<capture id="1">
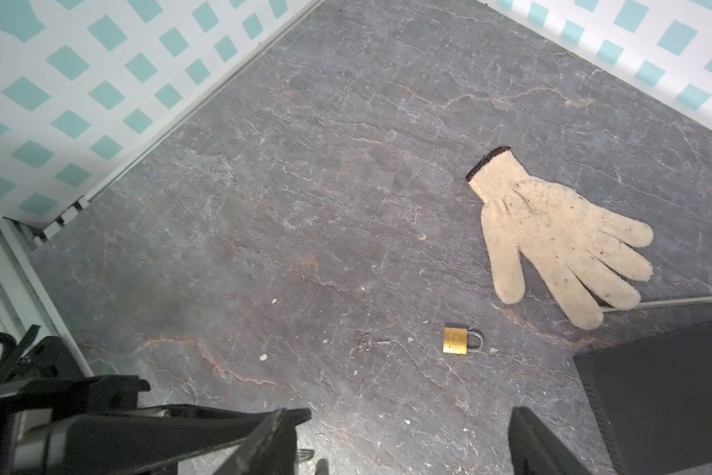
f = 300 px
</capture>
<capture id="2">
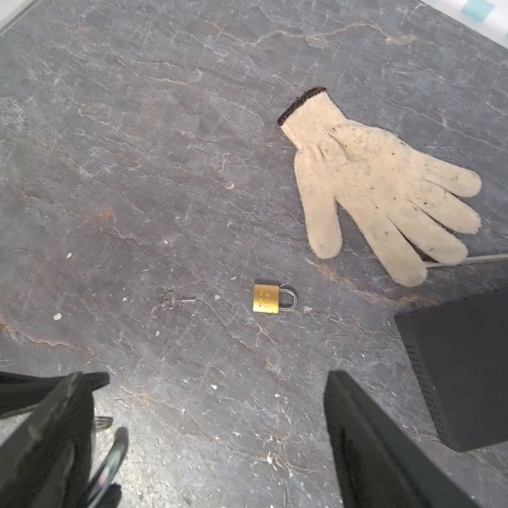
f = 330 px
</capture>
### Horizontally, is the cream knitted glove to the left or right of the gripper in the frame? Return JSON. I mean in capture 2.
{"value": "right"}

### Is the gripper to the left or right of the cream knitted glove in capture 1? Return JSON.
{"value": "left"}

